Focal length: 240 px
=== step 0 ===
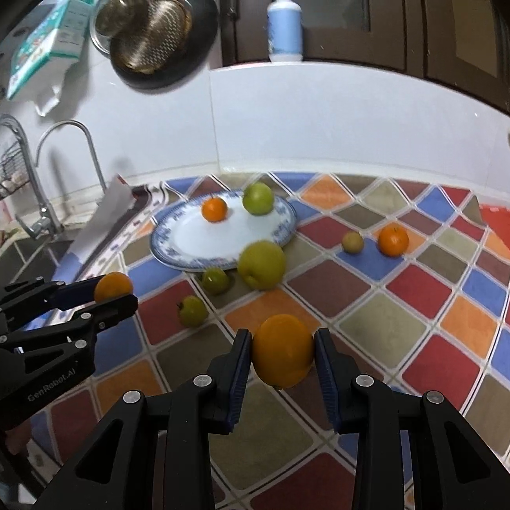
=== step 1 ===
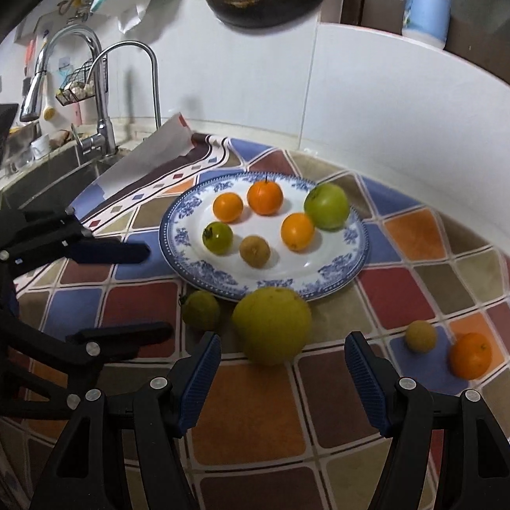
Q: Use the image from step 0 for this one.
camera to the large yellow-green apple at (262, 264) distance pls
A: From the lens, the large yellow-green apple at (262, 264) is about 22.8 centimeters away.
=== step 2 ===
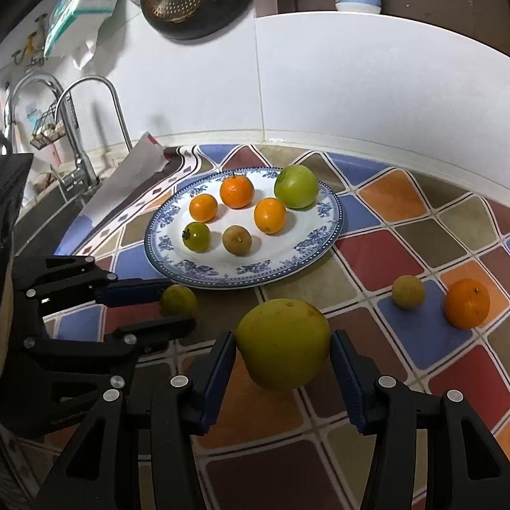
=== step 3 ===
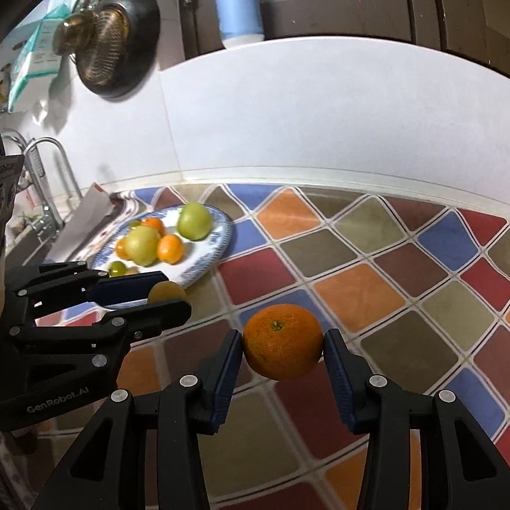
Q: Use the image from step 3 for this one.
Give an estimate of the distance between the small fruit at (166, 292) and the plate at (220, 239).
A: The small fruit at (166, 292) and the plate at (220, 239) sit about 15.7 centimeters from each other.
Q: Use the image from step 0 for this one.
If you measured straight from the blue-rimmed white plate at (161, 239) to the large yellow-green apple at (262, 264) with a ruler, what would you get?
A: Straight-line distance, the blue-rimmed white plate at (161, 239) to the large yellow-green apple at (262, 264): 18.3 centimeters.
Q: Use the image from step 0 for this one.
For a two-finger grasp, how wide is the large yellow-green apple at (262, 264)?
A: The span of the large yellow-green apple at (262, 264) from edge to edge is 5.0 centimeters.
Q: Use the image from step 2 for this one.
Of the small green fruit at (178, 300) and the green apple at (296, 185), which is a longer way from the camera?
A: Checking the small green fruit at (178, 300) against the green apple at (296, 185), the farther from the camera turns out to be the green apple.
